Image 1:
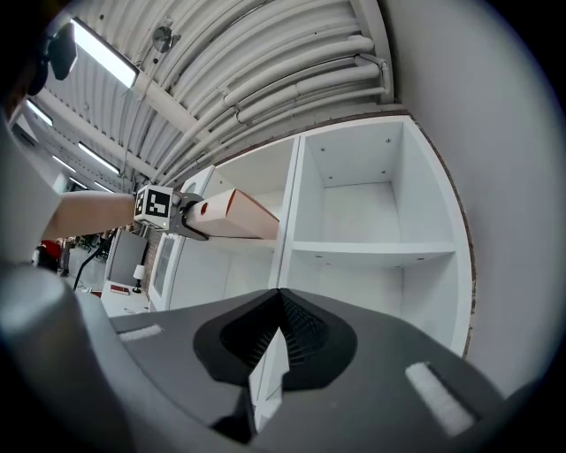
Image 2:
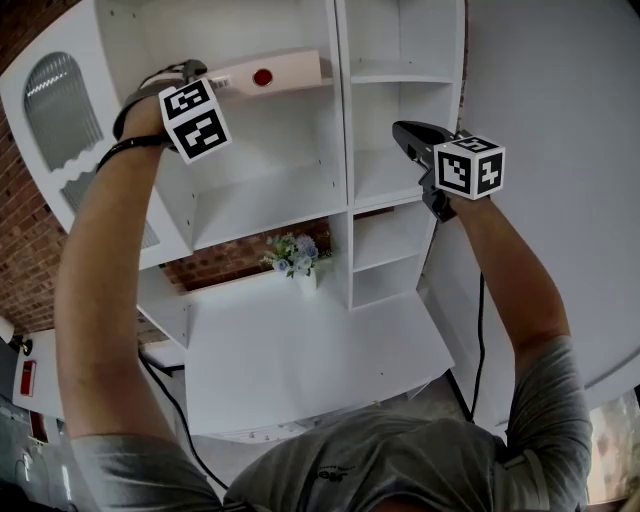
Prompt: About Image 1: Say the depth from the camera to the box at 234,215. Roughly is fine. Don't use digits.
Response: Nine inches.

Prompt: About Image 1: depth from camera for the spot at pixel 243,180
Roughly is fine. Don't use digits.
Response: Twenty-two inches.

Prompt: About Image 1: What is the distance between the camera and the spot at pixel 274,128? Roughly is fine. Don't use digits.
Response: Thirty-seven inches.

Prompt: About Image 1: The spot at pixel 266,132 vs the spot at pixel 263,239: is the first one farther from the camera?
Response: Yes.

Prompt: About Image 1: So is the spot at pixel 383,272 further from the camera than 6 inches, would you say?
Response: Yes.

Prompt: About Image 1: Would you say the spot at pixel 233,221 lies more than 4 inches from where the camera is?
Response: Yes.

